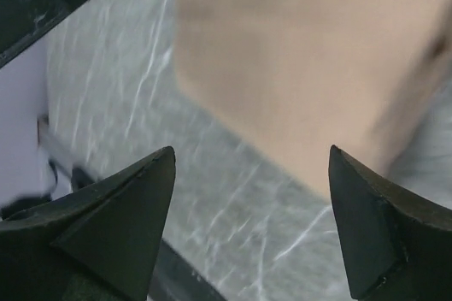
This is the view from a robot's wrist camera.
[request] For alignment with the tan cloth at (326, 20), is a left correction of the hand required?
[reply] no
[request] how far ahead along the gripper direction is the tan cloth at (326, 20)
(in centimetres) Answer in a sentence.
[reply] The approach depth from the fingertips to the tan cloth at (326, 20) is about 13.1 centimetres.
